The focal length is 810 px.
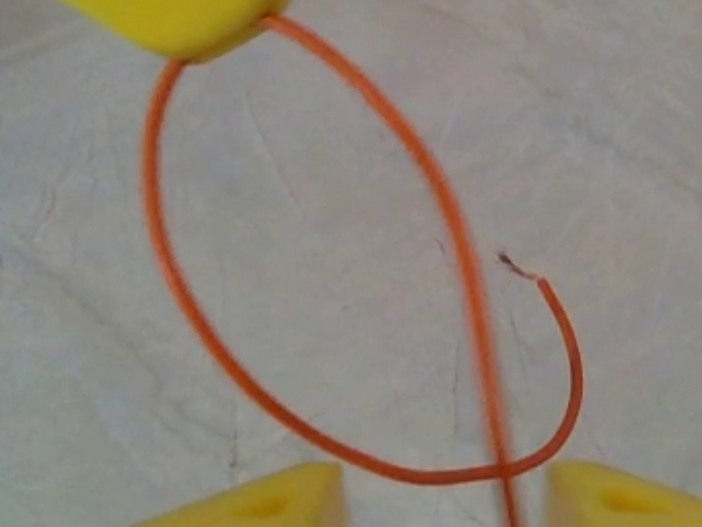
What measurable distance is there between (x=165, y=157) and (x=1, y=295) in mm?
86

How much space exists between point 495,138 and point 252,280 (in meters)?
0.131

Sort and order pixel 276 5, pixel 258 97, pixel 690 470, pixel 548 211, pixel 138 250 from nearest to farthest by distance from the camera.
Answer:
1. pixel 276 5
2. pixel 690 470
3. pixel 138 250
4. pixel 548 211
5. pixel 258 97

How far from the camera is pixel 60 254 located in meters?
0.299

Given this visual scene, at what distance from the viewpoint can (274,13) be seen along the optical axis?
0.082 meters

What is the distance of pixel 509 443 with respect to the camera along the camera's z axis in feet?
0.820

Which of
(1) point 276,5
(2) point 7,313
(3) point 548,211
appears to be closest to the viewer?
(1) point 276,5

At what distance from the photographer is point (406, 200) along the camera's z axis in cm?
32.4

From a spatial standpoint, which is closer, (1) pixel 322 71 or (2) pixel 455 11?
(1) pixel 322 71

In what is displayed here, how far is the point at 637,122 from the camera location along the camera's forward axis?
0.366 meters

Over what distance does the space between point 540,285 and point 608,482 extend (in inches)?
8.53

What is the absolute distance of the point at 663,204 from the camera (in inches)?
12.88

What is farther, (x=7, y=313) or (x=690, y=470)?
(x=7, y=313)

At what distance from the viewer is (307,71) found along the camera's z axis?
38.5cm

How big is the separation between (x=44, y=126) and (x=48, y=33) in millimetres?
75

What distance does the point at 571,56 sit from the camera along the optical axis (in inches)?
15.86

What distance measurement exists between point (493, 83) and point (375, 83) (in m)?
0.057

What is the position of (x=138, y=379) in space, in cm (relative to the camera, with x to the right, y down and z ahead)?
(-6.5, 3.6, 26.4)

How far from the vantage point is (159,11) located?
0.257 feet

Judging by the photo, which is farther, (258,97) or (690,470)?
(258,97)

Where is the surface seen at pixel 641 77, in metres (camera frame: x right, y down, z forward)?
(0.147, -0.095, 0.393)

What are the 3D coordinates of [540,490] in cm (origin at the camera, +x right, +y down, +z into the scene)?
(5.6, 6.7, 24.0)

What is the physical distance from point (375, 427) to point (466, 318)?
5.4cm
